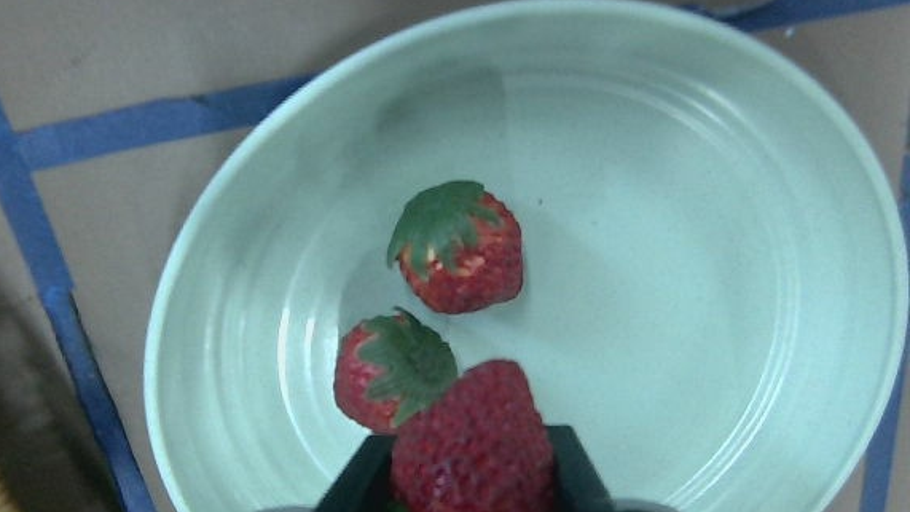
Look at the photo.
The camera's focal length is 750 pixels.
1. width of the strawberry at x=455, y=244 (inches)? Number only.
1.2
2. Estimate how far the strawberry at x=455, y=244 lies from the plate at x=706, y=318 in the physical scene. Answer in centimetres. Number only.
8.5
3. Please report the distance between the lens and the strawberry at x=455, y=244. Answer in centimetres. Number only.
16.7
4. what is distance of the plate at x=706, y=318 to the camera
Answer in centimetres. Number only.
20.8
